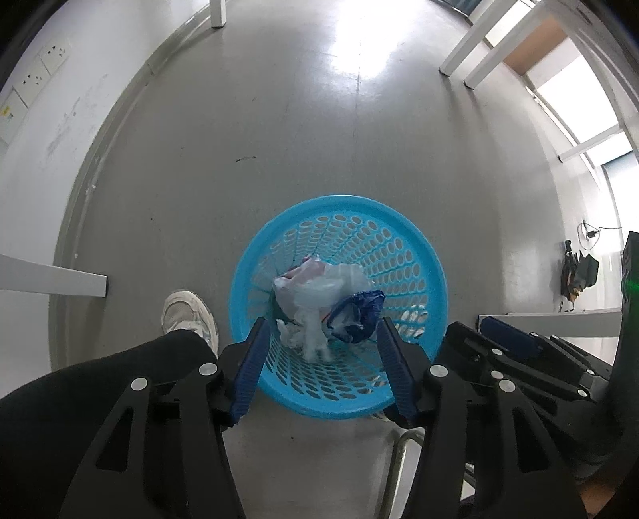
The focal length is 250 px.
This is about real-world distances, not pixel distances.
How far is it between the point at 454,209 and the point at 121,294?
0.883 metres

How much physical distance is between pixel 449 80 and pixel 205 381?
1265 millimetres

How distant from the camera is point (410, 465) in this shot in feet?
1.549

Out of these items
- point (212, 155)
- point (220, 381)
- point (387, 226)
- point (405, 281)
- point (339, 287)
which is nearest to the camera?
point (220, 381)

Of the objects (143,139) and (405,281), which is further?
(143,139)

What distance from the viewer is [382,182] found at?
578 millimetres

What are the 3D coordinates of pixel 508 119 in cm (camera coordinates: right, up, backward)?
(97.2, 75.9, -83.3)

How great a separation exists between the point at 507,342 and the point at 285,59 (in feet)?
2.954

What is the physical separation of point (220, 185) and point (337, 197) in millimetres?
341

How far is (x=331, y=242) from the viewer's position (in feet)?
1.312

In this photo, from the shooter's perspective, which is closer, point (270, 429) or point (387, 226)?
point (387, 226)

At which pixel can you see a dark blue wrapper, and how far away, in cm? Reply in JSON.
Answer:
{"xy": [359, 315], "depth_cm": 40.0}

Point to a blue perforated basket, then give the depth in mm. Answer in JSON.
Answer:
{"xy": [399, 248], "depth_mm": 329}

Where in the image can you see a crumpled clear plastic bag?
(315,288)

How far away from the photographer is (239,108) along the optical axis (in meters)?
0.531

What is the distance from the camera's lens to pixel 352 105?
605 millimetres

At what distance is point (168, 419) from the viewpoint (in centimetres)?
6.3

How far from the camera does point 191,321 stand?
381 mm

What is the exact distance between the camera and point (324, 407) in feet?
0.811

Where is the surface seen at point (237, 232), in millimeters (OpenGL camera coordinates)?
(-177, 66, -488)
